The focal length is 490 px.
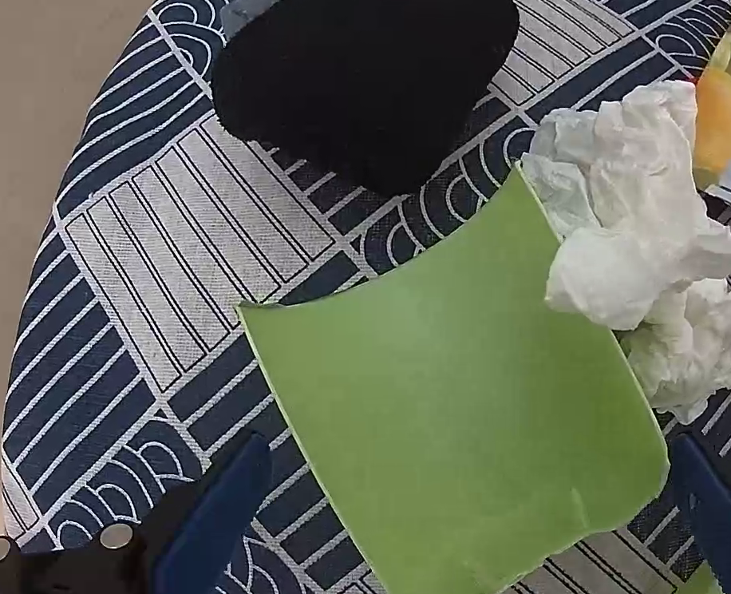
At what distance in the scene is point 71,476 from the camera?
0.452 feet

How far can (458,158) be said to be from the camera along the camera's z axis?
0.490 ft

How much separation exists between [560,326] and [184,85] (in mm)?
161

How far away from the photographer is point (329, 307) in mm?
128

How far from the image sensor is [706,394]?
0.356 feet

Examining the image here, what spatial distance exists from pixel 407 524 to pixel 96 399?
11.0cm

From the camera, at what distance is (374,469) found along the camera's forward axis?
0.332ft

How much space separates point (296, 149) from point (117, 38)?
369mm

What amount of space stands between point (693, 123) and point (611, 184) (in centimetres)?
2.8

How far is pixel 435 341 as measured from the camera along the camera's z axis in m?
0.12

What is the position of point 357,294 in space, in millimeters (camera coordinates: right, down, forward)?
(-2, -1, 134)

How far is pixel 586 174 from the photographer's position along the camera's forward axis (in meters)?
0.12

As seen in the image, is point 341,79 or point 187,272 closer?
point 341,79

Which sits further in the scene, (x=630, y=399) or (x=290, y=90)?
(x=290, y=90)

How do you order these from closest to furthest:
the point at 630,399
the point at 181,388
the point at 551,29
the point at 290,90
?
the point at 630,399 → the point at 290,90 → the point at 181,388 → the point at 551,29

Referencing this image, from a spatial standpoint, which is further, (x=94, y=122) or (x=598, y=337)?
(x=94, y=122)

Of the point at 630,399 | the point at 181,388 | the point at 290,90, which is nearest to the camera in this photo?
the point at 630,399

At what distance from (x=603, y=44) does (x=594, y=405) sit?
0.14 metres

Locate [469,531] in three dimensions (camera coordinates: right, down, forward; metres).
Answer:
(0.021, 0.051, 0.096)

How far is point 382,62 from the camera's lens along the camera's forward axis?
0.387ft

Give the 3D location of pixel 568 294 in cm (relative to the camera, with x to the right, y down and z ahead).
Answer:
(3.5, 0.0, 8.0)

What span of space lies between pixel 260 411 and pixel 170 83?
13.0 centimetres

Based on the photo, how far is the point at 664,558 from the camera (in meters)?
0.11
